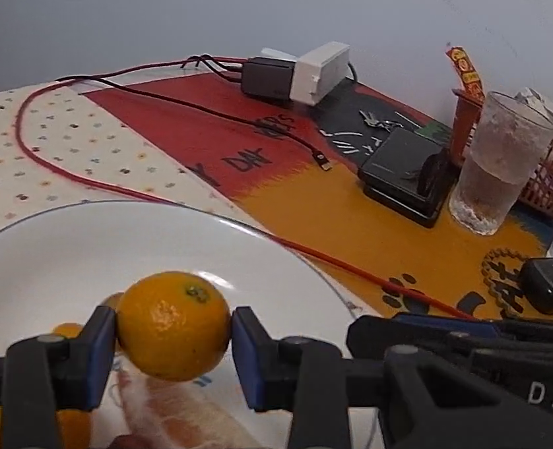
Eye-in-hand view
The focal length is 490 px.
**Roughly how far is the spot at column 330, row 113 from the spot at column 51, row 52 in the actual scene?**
about 110.0 cm

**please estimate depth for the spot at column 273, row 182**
about 43.2 cm

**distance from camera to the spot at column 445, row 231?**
about 45.1 cm

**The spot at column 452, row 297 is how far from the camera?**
about 36.6 cm

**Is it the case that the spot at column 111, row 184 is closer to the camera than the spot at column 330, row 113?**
yes

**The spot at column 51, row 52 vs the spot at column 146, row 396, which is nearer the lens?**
the spot at column 146, row 396

